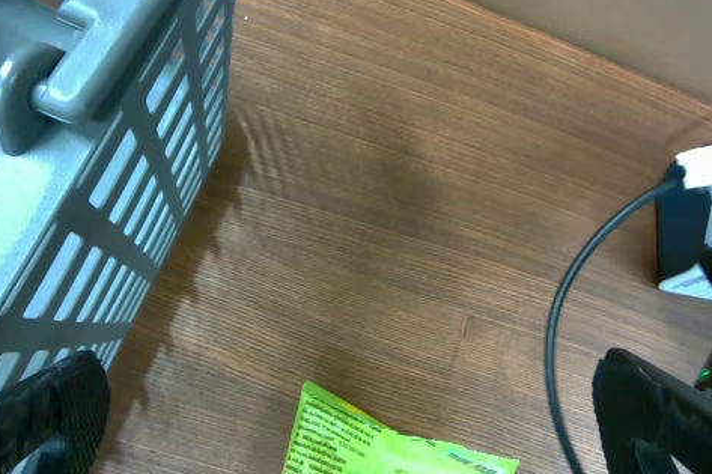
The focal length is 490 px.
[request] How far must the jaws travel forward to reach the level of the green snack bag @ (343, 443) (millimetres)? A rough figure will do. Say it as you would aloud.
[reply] one hundred forty millimetres
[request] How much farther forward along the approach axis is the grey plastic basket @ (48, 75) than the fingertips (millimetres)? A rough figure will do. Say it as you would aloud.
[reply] forty-nine millimetres
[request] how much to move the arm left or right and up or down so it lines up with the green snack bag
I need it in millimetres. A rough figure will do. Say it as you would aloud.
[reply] left by seven millimetres, down by one hundred ninety-nine millimetres
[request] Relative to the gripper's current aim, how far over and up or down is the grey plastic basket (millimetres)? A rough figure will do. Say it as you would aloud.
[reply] left by seventy-four millimetres, up by forty-eight millimetres
